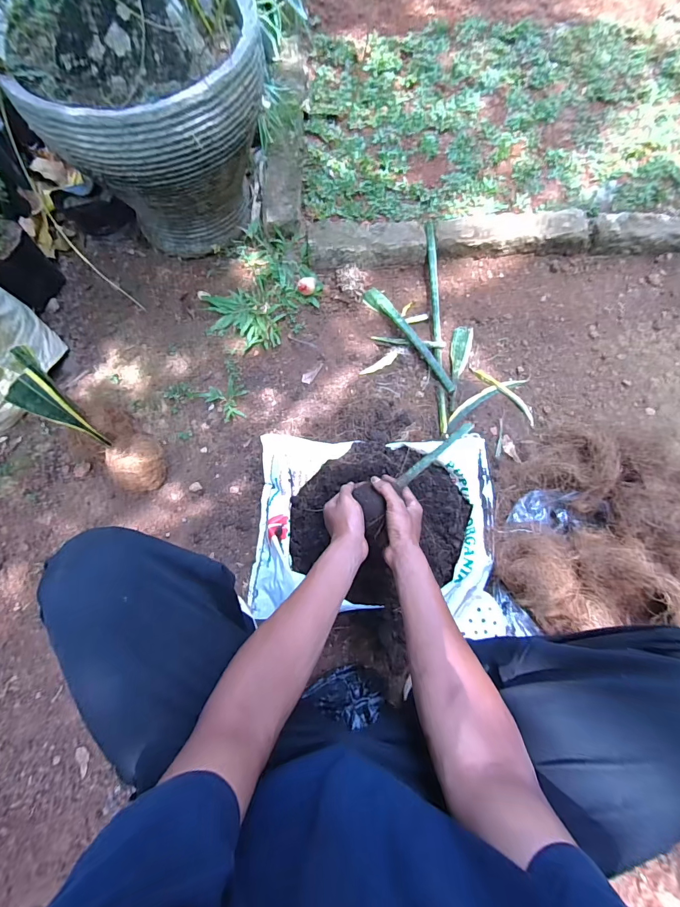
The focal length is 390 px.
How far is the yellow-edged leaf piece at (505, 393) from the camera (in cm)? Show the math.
Endpoints: (471, 367), (534, 422)
Physical span: about 18.2 cm
Apparent span = sqrt((534 - 471)^2 + (422 - 367)^2) = 84 px
Distance from the camera = focal length * physical span / apparent span = 390 * 18.2 / 84 = 84.5 cm
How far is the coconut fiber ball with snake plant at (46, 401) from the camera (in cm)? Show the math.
Endpoints: (7, 364), (164, 483)
Physical span: about 34.6 cm
Apparent span = sqrt((164 - 7)^2 + (483 - 364)^2) = 197 px
Distance from the camera = focal length * physical span / apparent span = 390 * 34.6 / 197 = 68.5 cm
